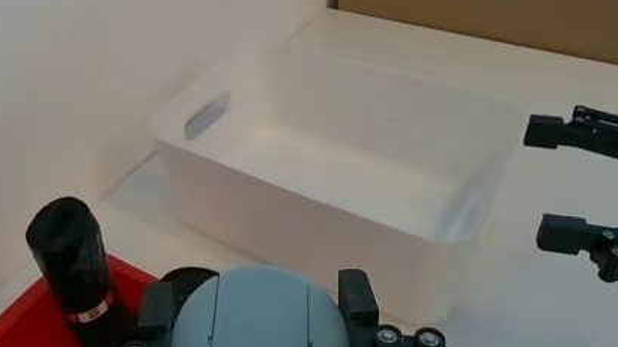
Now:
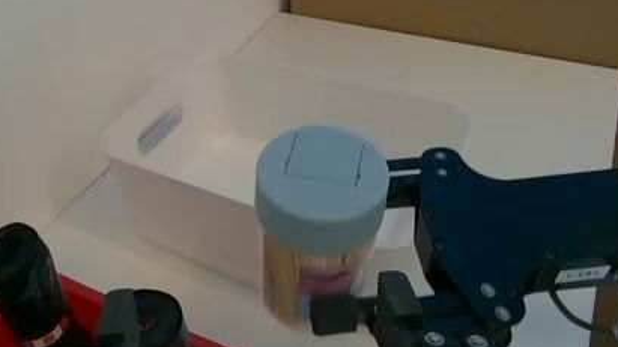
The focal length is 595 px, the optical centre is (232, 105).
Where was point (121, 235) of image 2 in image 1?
[163, 219]
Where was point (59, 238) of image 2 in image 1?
[106, 216]
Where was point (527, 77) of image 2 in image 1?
[582, 81]
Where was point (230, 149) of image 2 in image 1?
[275, 140]
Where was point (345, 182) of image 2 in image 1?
moved
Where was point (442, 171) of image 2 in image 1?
moved
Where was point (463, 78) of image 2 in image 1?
[515, 80]
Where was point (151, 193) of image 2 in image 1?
[197, 177]
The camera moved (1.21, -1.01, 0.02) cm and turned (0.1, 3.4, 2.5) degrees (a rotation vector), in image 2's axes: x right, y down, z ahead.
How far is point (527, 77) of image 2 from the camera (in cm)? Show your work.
Same point in image 1: (582, 81)
Lens distortion: small
Without the rotation = (582, 81) rotated by (-0.1, -3.4, -2.5) degrees = (535, 69)
Parallax in x = 535 − 527 = 8 px, too small to triangulate
Estimated depth ≈ 77.2 cm
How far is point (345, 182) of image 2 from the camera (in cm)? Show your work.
Same point in image 1: it moved, so can't triangulate
Estimated depth ≈ 22.7 cm
